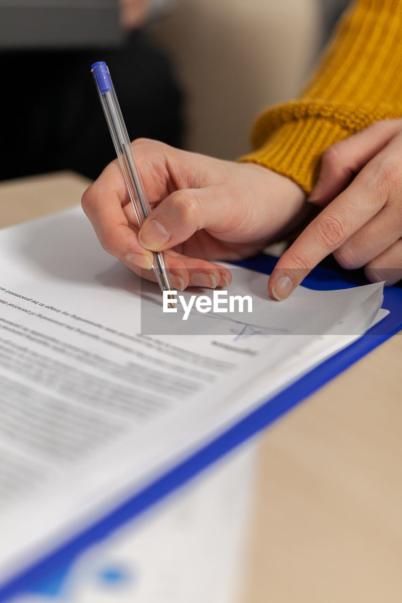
From the lens, the ballpoint pen at <127, 162> is about 42.6 centimeters away.
The depth of the spot at pixel <2, 505> is 30.0 centimeters.
Between the spot at pixel <47, 498> and the spot at pixel <65, 230>, the one that comes first in depth is the spot at pixel <47, 498>.
Seen from the camera, the spot at pixel <379, 468> lies at a depth of 32.9 centimeters.
